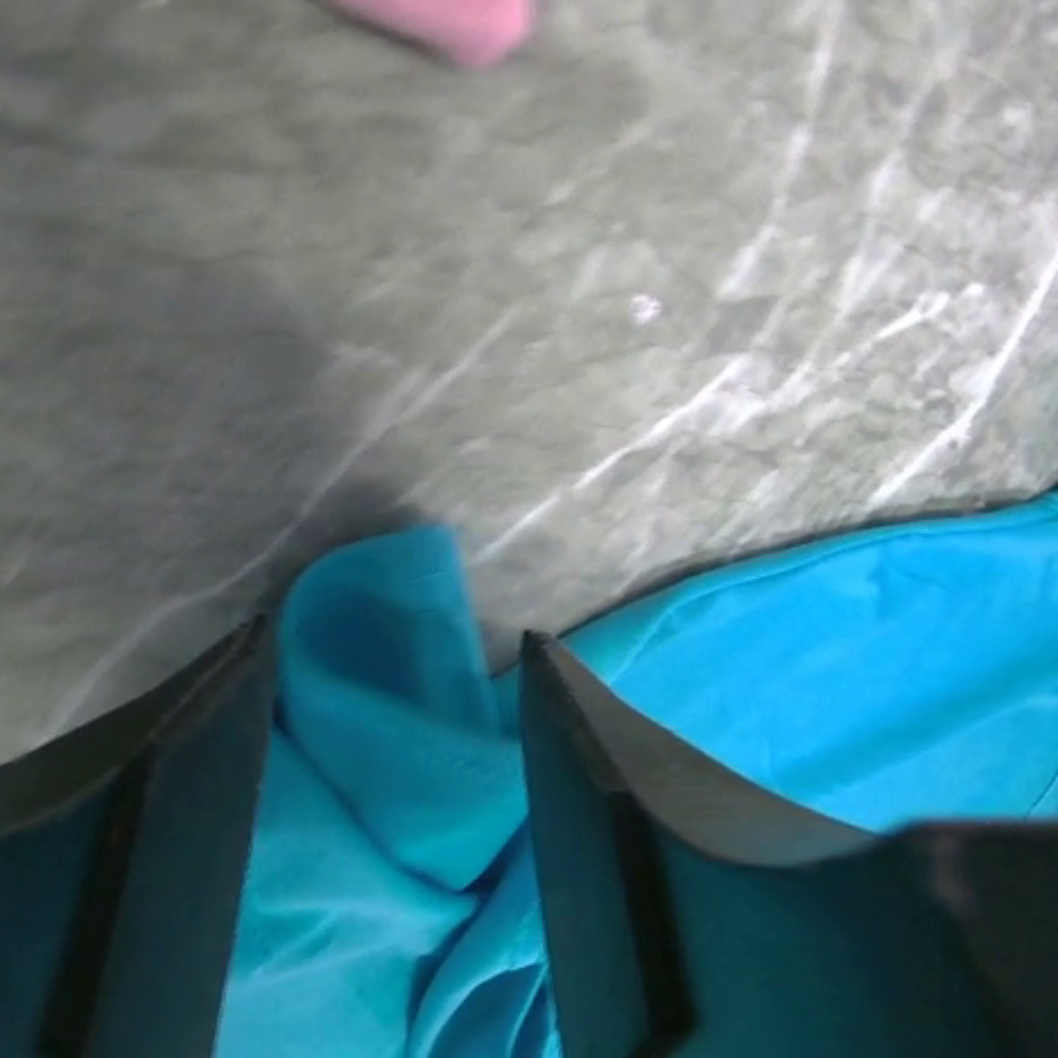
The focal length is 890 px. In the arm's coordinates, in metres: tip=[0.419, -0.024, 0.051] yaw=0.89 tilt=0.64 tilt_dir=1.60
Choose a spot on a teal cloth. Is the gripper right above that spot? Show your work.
Teal cloth: pixel (928, 670)
Where the gripper would land: (320, 563)
Gap right in the picture: about 0.242 m
Gap up in the picture: about -0.109 m
Picture right, in the arm's axes = (cos(yaw), sin(yaw)) = (cos(0.89), sin(0.89)) = (0.629, 0.777)
Picture up, in the arm's axes = (-sin(yaw), cos(yaw)) = (-0.777, 0.629)
Move = gap right * picture right + gap up * picture up = 0.242 * (0.629, 0.777) + (-0.109) * (-0.777, 0.629) = (0.237, 0.119) m
Target = tip + move = (0.419, -0.024) + (0.237, 0.119) = (0.656, 0.095) m
Length of the move = sqrt(0.237^2 + 0.119^2) = 0.265 m
Lined up (within 0.02 m)? 0.265 >= 0.02, so no
